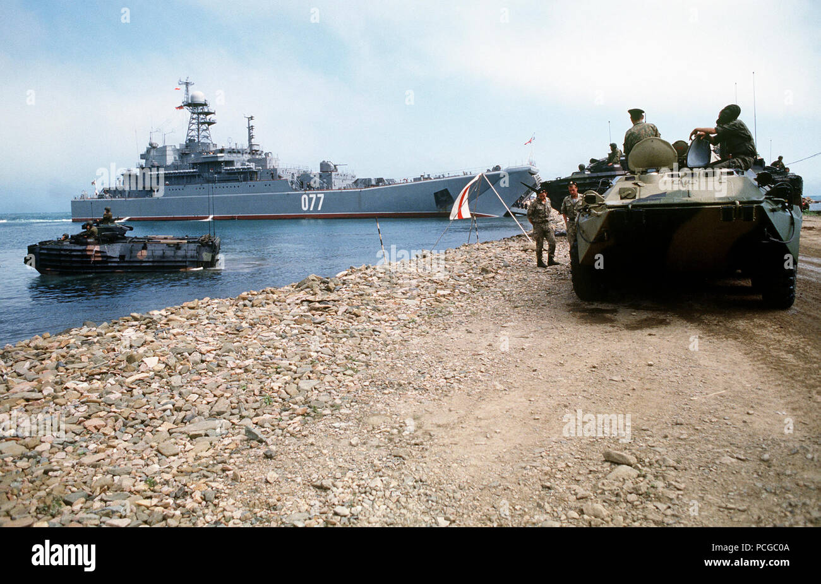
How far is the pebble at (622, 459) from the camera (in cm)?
342.6
